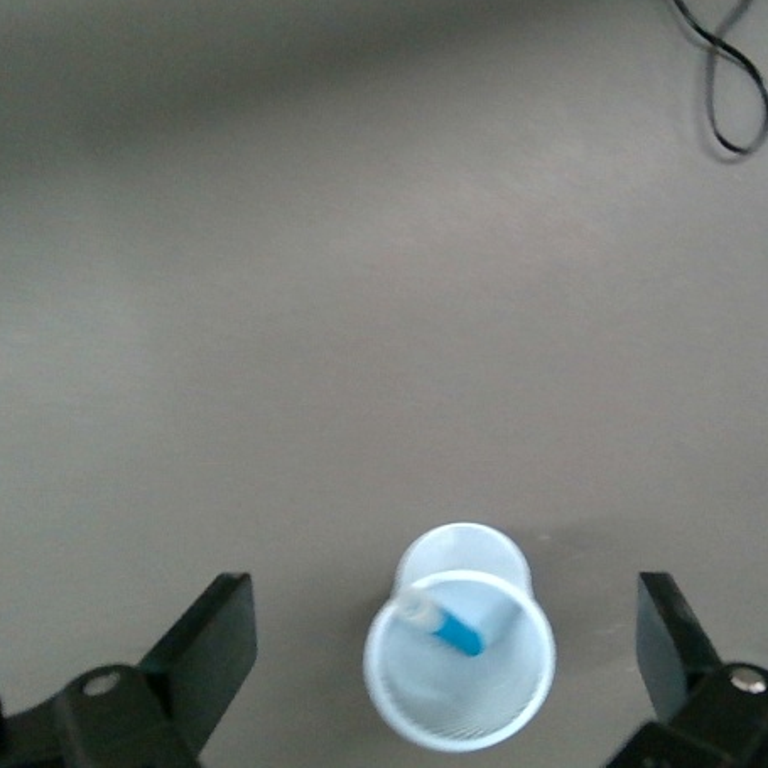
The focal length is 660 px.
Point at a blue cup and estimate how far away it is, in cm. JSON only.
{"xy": [515, 701], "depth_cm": 31.9}
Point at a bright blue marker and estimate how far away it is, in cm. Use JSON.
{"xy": [443, 625], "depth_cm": 36.9}
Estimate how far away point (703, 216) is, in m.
0.41
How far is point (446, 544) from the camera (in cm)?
38.2
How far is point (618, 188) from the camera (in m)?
0.41
